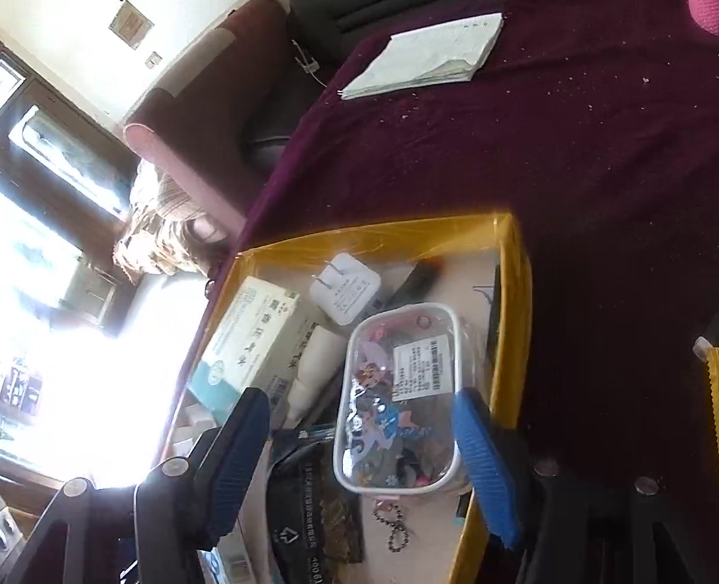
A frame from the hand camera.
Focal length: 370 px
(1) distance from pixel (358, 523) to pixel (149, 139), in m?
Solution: ~1.25 metres.
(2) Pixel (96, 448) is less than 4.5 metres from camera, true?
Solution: Yes.
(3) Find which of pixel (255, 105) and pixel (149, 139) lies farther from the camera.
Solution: Pixel (255, 105).
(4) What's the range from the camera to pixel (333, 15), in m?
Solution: ~1.15 metres.
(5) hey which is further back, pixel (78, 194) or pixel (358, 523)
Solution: Pixel (78, 194).
